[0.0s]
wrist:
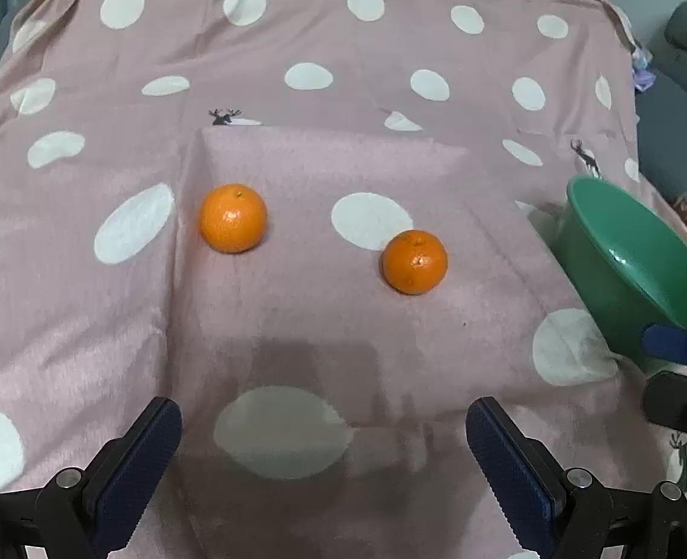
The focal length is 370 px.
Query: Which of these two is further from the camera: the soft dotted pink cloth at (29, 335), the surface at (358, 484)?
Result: Of the soft dotted pink cloth at (29, 335) and the surface at (358, 484), the more distant from the viewpoint is the soft dotted pink cloth at (29, 335).
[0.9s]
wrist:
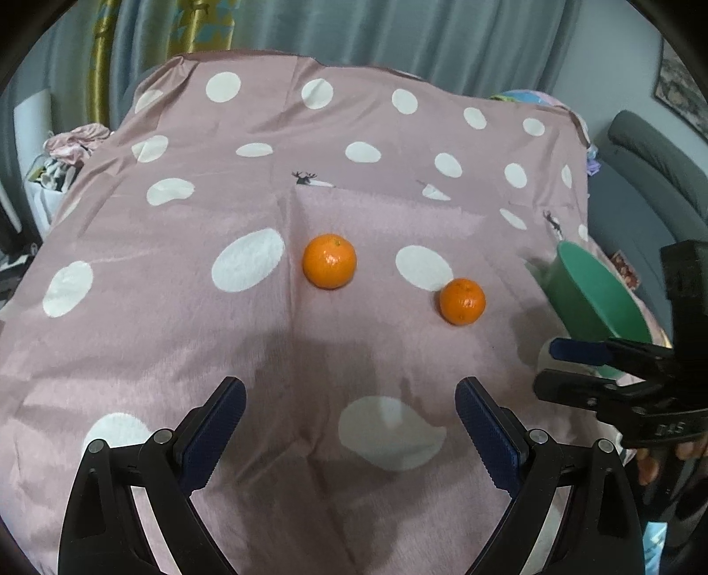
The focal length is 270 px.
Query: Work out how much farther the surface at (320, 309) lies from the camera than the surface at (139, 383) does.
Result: Behind the surface at (139, 383), at a greater camera distance, sits the surface at (320, 309), by 86mm.
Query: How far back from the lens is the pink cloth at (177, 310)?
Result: As far as I can tell, the pink cloth at (177, 310) is 181mm from the camera.
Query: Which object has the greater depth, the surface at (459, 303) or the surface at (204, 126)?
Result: Comparing how far the surface at (459, 303) and the surface at (204, 126) are from the camera, the farther is the surface at (204, 126).
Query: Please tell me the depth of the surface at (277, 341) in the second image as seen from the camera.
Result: The surface at (277, 341) in the second image sits 158mm from the camera.
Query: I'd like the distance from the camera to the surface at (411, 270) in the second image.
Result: The surface at (411, 270) in the second image has a depth from the camera of 282mm.
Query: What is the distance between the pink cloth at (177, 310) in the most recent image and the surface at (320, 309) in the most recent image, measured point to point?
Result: The direct distance between the pink cloth at (177, 310) in the most recent image and the surface at (320, 309) in the most recent image works out to 117mm.
